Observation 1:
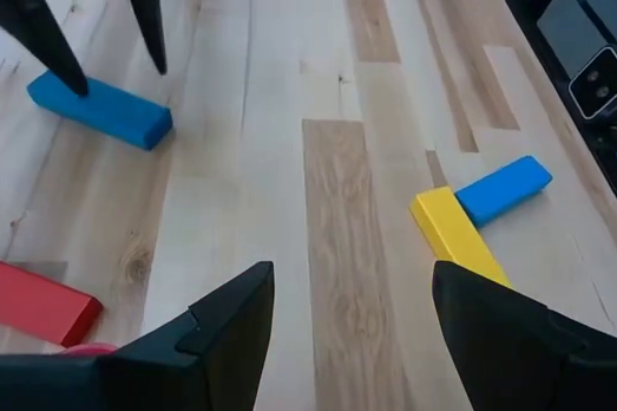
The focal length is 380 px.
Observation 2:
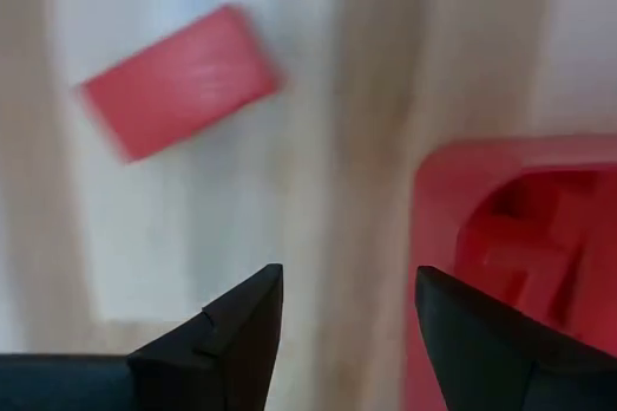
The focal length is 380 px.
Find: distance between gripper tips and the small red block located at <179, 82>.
8.4 centimeters
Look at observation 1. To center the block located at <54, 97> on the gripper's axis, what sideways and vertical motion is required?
left: 18.2 centimeters / up: 4.4 centimeters
